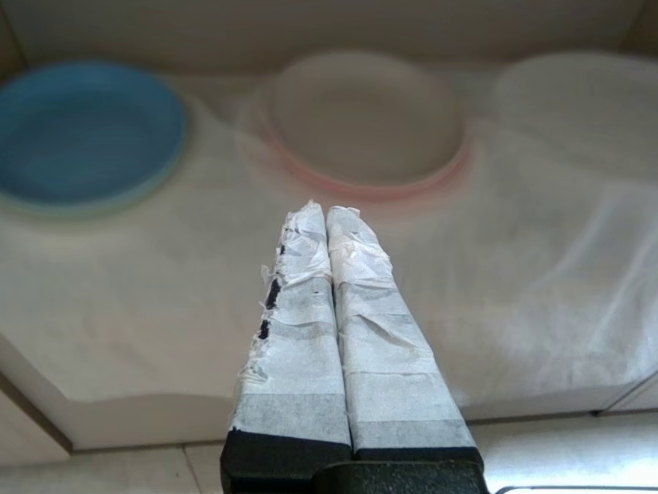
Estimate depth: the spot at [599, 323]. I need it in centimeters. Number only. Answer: 49.0
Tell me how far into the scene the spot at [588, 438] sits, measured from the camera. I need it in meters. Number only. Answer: 0.776
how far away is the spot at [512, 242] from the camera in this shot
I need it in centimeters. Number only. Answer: 45.1
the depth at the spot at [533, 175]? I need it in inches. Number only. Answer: 18.8
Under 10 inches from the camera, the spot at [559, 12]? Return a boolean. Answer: False
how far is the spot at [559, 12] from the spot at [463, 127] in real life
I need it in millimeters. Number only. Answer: 277
